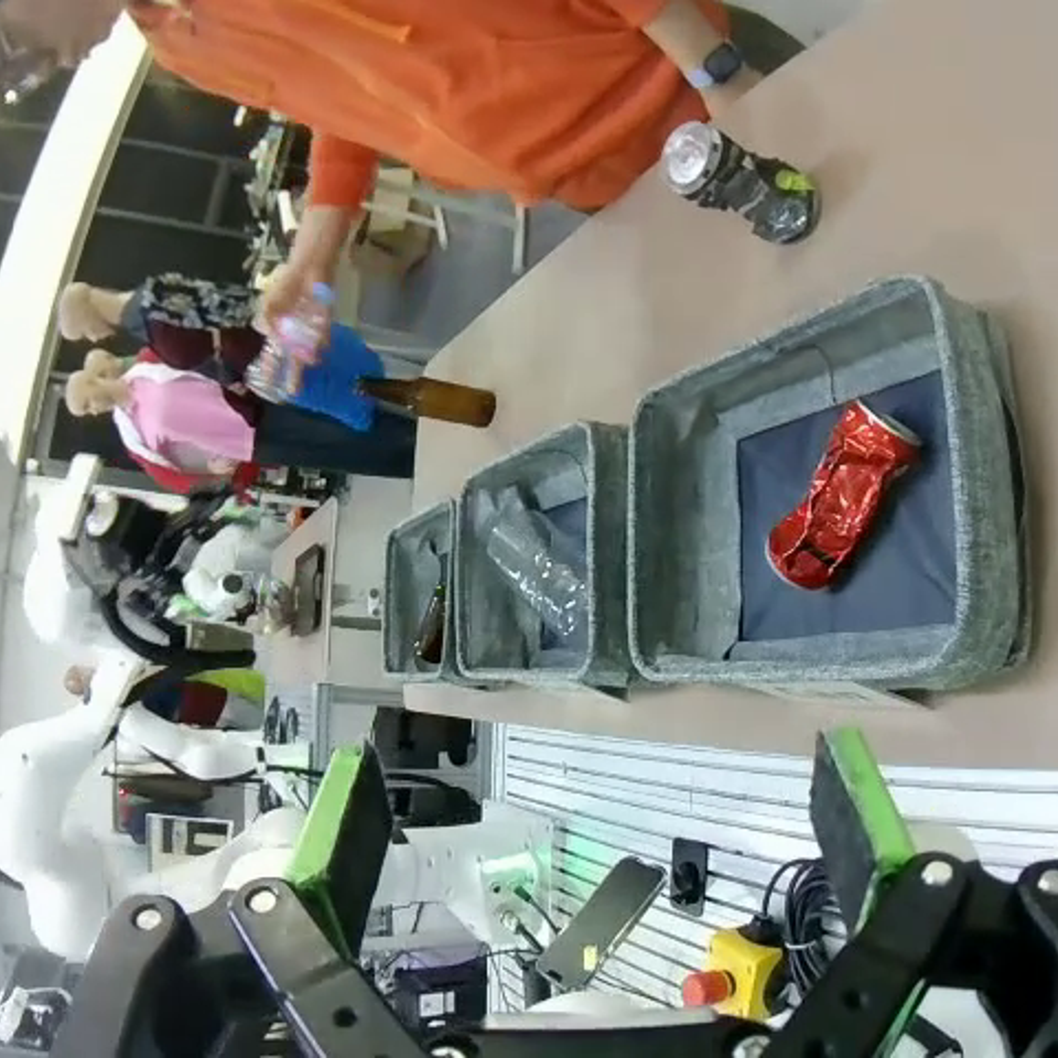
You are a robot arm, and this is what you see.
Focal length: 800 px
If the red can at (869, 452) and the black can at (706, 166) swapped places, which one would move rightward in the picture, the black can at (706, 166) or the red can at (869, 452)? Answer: the black can
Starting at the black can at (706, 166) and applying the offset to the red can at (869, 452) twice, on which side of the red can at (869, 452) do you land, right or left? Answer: right
